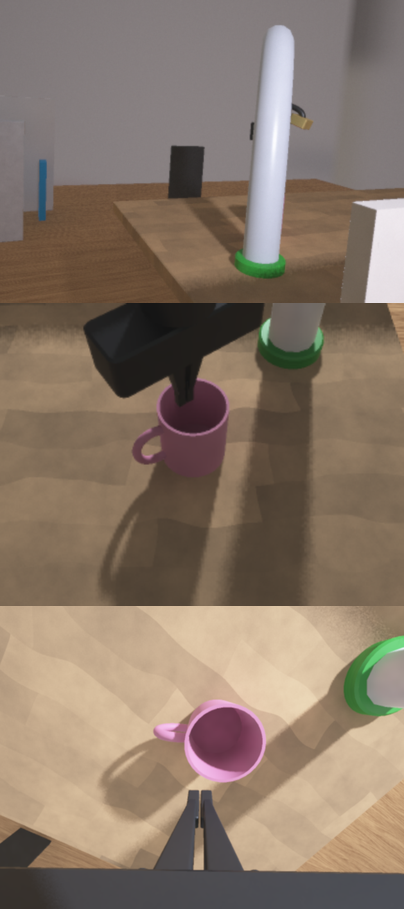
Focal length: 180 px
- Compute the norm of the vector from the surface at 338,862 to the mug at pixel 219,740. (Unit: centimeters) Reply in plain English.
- Approximately 203 centimeters.
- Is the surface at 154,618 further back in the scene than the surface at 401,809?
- no
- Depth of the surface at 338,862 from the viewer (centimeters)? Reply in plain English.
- Roughly 160 centimeters.
